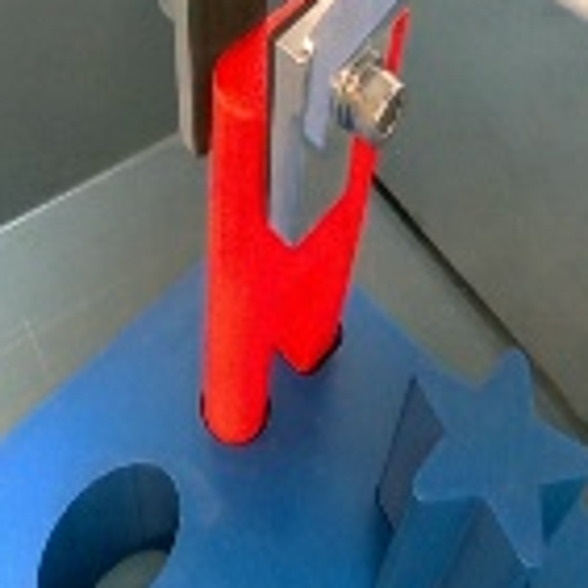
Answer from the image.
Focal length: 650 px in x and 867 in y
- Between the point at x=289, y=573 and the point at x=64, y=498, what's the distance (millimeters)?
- About 69 millimeters.
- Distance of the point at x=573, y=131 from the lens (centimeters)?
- Close to 28.4 centimeters.
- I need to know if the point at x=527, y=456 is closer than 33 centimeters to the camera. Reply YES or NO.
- YES
